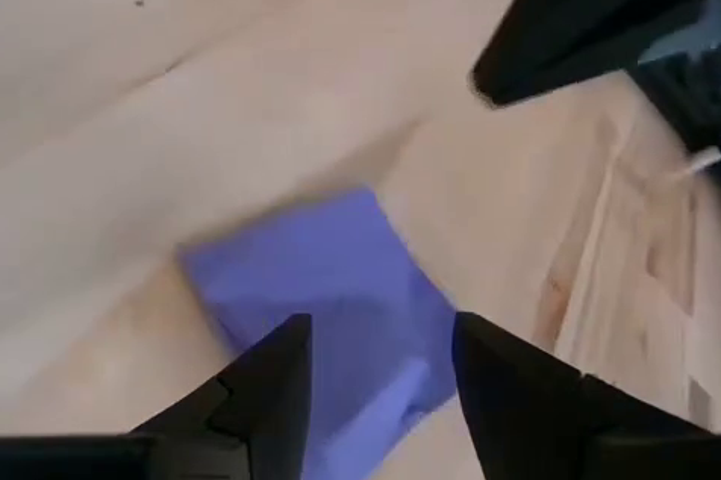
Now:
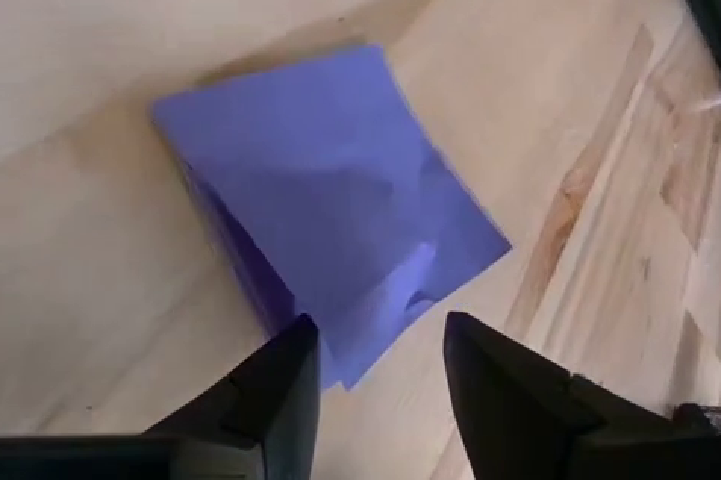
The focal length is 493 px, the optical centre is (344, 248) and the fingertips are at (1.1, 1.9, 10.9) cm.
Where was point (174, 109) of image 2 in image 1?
[201, 257]
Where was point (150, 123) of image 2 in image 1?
[182, 272]
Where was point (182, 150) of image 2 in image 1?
[206, 292]
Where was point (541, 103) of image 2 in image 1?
[517, 211]
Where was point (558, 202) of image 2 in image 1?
[547, 291]
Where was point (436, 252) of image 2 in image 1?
[427, 364]
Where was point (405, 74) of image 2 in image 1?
[393, 207]
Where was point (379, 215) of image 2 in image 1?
[373, 336]
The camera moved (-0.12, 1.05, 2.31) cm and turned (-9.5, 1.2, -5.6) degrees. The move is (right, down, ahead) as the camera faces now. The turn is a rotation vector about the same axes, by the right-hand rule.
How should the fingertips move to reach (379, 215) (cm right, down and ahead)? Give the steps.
Match in image 1: (373, 336)
Lens distortion: small
With the camera's turn undone = (373, 336) rotated by (9.5, -1.2, 5.6) degrees = (358, 255)
Disparity in y = 255 - 215 = 40 px
Pixels from centre = 255 - 248 = 7 px
Depth = (focal length × move down - pixels from centre × move ahead) / disparity = (493 × 1.05 - 7 × 2.31) / 40 = (517.65 - 16.17) / 40 = 501.48 / 40 = 12.5 cm
Right of the camera = (x - centre x) × depth / focal length = (379 - 344) × 12.5 / 493 = 0.9 cm
Down from the camera = (y - centre y) × depth / focal length = (215 - 248) × 12.5 / 493 = -0.8 cm
Offset = (right, down, depth) - fingertips = (0.9, -0.8, 12.5) - (1.1, 1.9, 10.9) = (-0.2, -2.7, 1.6) cm
Between the fingers? no
